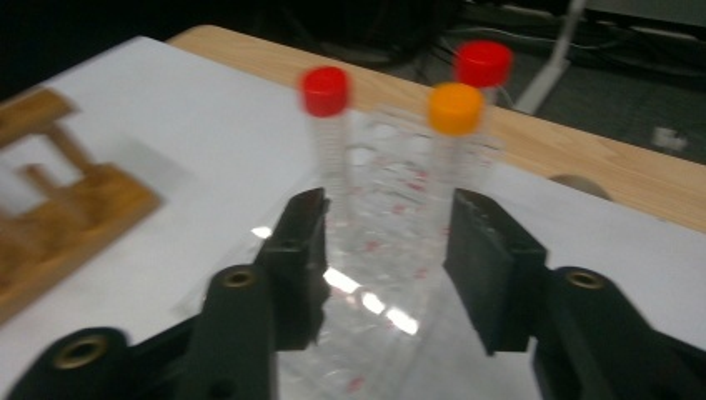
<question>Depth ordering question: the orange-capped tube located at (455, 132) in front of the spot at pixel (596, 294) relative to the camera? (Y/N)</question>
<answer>N</answer>
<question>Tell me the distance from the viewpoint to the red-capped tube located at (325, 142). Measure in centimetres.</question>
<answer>15.2 cm</answer>
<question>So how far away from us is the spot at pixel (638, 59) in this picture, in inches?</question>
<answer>58.1 in</answer>
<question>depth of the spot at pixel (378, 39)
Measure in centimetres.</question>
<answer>147.2 cm</answer>
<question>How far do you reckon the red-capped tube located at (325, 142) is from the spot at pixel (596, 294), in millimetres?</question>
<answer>112 mm</answer>
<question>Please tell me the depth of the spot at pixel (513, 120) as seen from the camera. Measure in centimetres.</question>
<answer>34.5 cm</answer>
